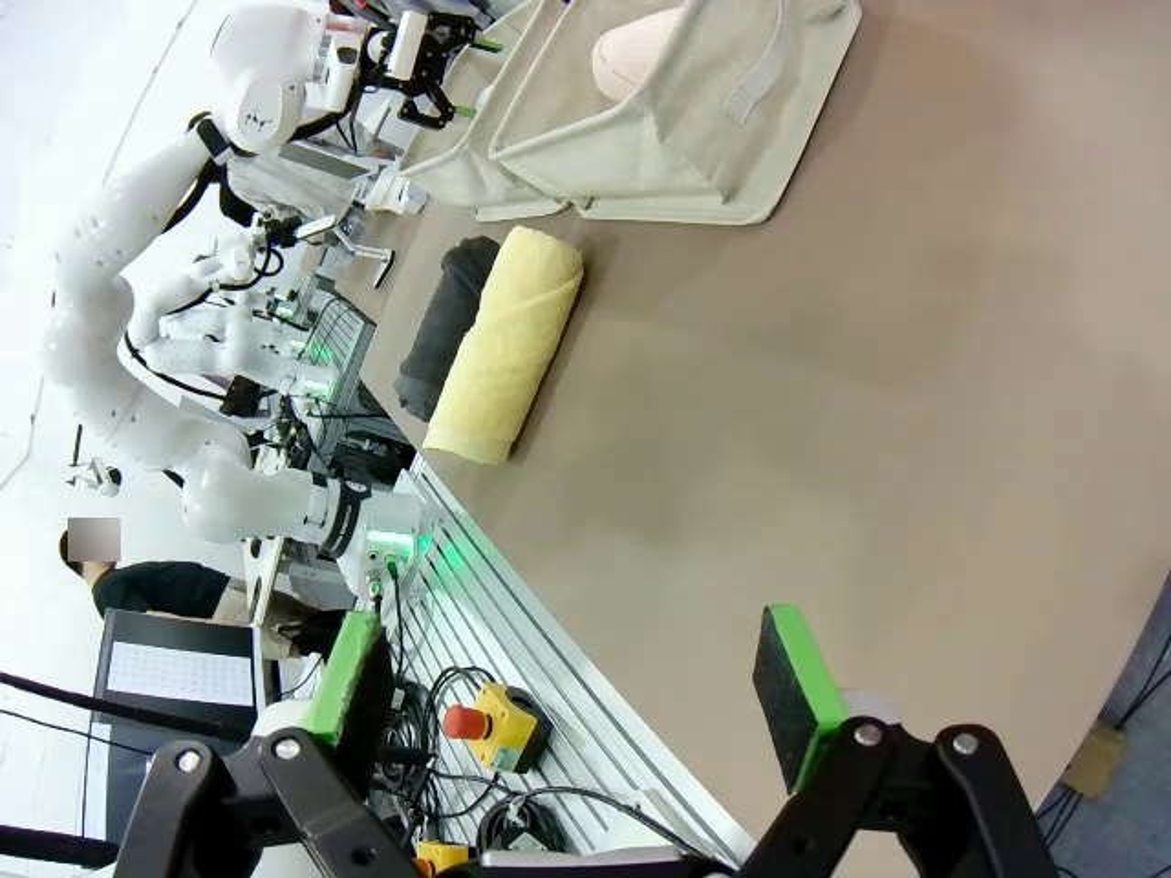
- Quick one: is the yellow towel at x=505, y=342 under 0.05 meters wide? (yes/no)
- No.
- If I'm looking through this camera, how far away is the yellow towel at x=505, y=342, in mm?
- 565 millimeters.
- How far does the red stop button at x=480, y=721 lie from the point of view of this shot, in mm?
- 658 millimeters.
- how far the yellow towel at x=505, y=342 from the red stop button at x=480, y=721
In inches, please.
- 15.5 inches.
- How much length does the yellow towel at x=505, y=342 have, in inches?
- 8.2 inches.
